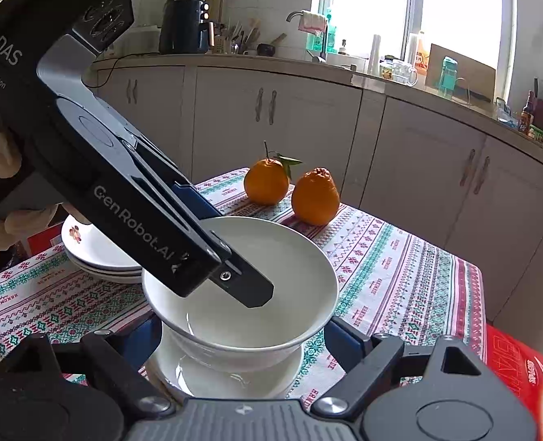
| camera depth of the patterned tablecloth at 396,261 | 46 cm. |
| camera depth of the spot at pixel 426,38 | 118 cm. |
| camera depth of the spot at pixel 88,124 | 9 cm. |
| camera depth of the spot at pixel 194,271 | 10 cm. |
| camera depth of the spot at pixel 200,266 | 10 cm. |
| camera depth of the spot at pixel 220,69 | 120 cm. |
